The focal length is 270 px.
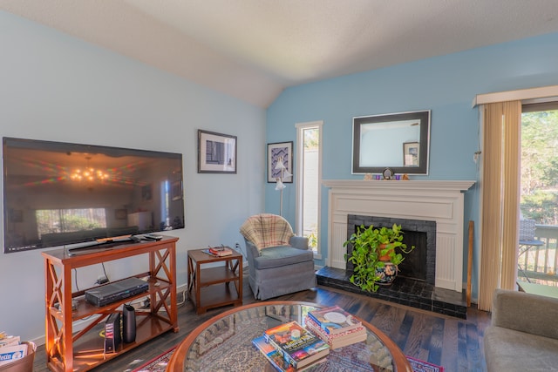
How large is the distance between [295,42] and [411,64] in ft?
4.74

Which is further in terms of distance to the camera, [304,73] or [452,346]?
[304,73]

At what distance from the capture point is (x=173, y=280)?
2.24 meters

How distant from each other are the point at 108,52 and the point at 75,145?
100 cm

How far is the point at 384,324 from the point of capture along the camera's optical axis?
2.36 meters

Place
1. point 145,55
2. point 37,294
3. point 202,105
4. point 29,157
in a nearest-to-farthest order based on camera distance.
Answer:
point 29,157 < point 37,294 < point 145,55 < point 202,105

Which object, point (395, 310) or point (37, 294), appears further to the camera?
point (395, 310)

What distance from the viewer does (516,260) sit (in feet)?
8.29

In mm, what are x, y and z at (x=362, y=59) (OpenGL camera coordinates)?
(937, 1422, -3047)

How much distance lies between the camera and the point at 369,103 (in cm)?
339

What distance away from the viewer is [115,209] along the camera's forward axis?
205 centimetres

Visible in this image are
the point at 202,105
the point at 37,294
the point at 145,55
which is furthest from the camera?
the point at 202,105

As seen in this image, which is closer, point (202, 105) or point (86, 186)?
point (86, 186)

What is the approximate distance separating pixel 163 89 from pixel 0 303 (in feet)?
7.03

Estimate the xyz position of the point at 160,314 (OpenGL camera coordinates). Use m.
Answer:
(-1.09, -1.18, -2.49)

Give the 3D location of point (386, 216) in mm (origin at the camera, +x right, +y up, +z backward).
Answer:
(1263, -358, -3176)

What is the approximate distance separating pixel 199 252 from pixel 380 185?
2.17 metres

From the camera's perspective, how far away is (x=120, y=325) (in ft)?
6.37

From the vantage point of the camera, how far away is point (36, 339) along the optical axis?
6.54 feet

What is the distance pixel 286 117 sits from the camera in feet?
13.3

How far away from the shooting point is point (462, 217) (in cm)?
277

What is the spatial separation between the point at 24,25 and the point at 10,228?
142 cm

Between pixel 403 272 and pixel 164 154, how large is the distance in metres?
2.90
